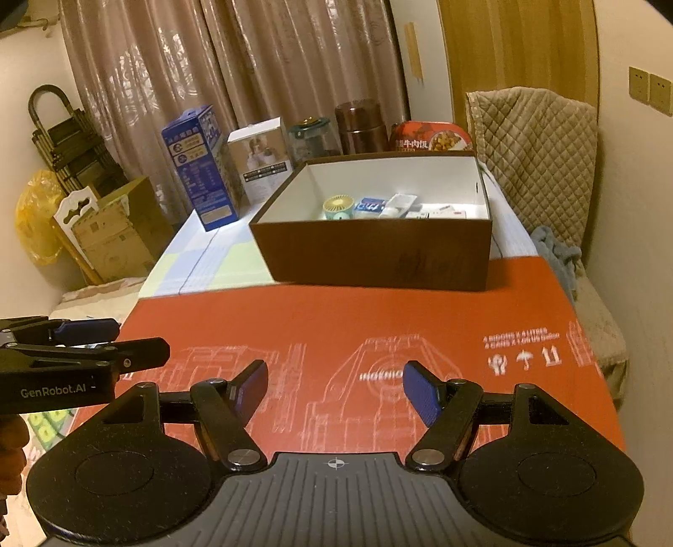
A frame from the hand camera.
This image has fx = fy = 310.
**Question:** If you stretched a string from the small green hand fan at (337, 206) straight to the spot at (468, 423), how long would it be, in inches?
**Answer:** 22.1 inches.

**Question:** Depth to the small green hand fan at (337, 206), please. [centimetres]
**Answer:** 59.5 centimetres.

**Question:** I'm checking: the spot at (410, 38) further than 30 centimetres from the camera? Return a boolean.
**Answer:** True

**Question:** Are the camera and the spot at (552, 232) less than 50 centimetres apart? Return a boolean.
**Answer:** False

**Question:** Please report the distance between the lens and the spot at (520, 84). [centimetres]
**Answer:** 58.3 centimetres.

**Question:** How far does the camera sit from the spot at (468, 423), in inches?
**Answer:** 2.8 inches.

